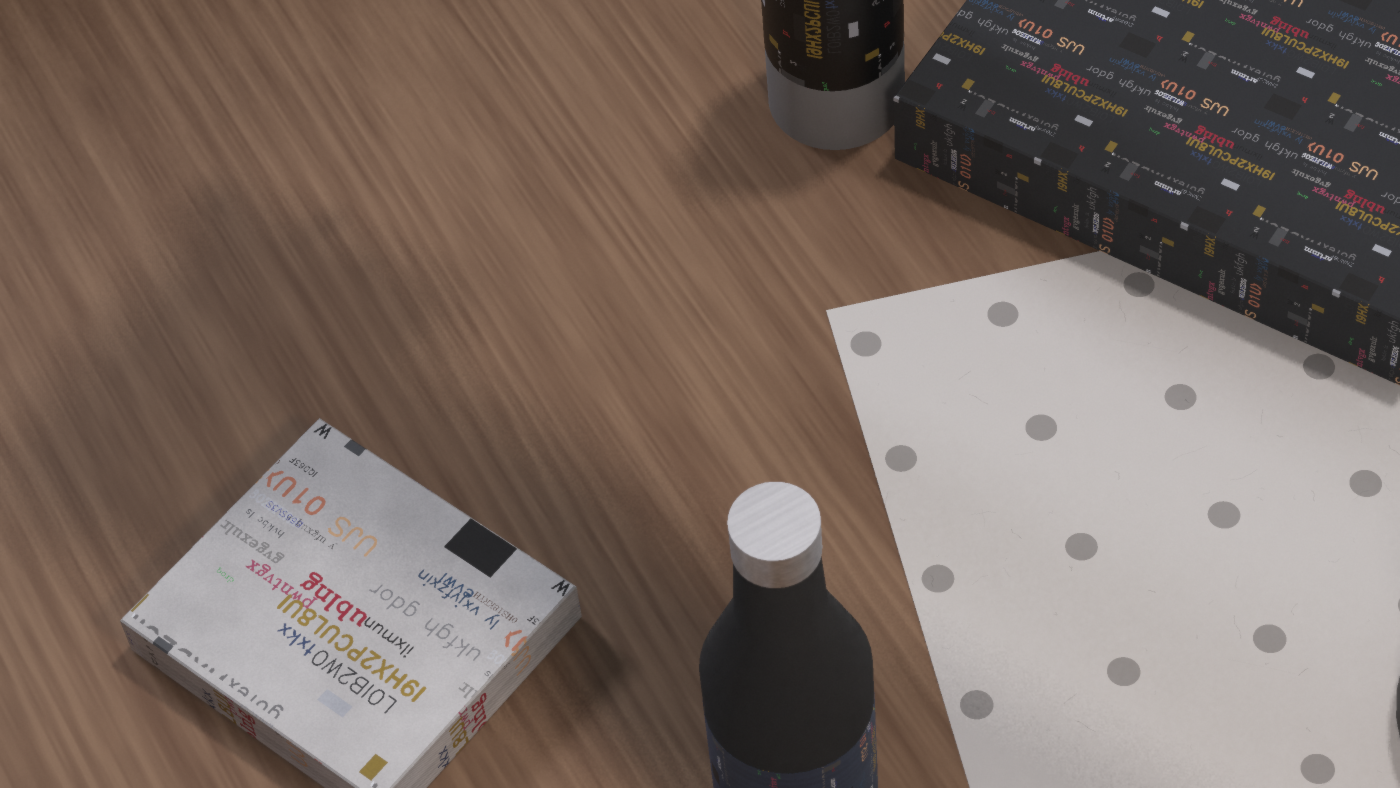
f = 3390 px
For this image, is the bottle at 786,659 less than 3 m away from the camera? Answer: Yes
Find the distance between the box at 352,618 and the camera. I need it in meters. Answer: 1.32 m
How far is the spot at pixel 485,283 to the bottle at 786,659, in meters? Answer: 0.36 m
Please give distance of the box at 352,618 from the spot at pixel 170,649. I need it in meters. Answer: 0.07 m
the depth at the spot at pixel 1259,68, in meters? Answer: 1.42 m
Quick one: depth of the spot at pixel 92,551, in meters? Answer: 1.38 m
